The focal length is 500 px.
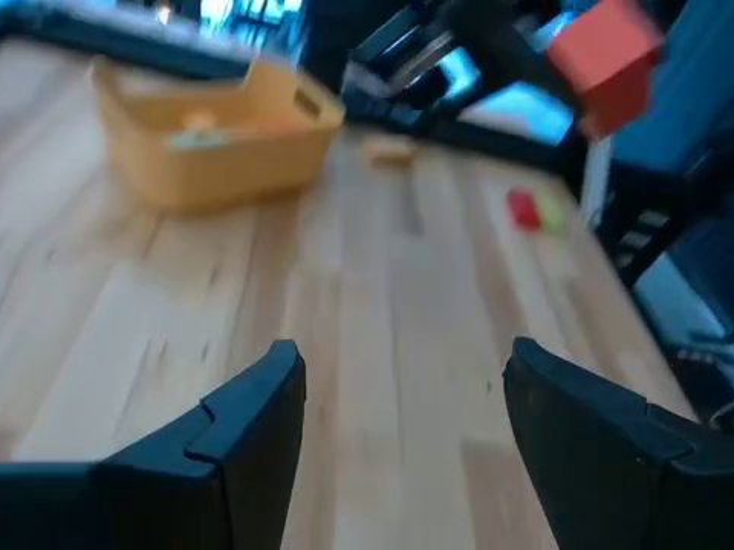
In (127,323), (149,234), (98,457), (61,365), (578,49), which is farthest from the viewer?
(149,234)

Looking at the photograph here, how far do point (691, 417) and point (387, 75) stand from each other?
388 millimetres

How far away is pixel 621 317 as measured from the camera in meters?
0.508

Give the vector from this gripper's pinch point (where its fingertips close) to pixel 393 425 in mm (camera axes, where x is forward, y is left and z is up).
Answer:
(230, -10, -83)

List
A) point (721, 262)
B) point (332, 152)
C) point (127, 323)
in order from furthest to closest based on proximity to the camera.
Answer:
point (721, 262) > point (332, 152) > point (127, 323)

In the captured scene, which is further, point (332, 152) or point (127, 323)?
point (332, 152)

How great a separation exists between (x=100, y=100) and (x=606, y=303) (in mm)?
510

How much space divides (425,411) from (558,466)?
0.918ft

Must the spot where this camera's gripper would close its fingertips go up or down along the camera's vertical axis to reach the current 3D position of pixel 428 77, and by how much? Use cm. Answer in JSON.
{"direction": "up", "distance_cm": 13.7}

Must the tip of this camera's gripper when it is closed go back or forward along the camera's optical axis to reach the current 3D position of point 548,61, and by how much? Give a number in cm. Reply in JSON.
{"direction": "forward", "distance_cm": 10.7}

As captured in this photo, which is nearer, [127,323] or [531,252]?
[127,323]

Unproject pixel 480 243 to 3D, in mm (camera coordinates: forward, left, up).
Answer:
(533, -122, 33)

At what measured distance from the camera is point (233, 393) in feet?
0.255

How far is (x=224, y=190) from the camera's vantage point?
17.15 inches

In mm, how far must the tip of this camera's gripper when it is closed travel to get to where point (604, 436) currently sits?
47

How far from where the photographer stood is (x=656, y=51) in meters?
0.198

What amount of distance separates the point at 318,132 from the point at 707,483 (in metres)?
0.437

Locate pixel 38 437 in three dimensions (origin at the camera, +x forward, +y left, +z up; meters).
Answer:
(0.267, 0.182, -0.090)

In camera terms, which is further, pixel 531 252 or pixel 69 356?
pixel 531 252

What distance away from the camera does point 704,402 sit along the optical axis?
0.440 m

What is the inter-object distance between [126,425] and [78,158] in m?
0.283

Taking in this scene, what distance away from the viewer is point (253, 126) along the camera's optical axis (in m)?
0.558

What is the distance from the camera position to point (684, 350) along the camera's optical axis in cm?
191.7

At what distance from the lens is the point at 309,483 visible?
0.961ft

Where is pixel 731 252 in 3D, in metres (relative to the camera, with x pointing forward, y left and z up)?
(2.140, -1.568, 0.095)

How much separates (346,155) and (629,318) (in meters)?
0.357

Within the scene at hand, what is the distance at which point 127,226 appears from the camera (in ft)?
1.324
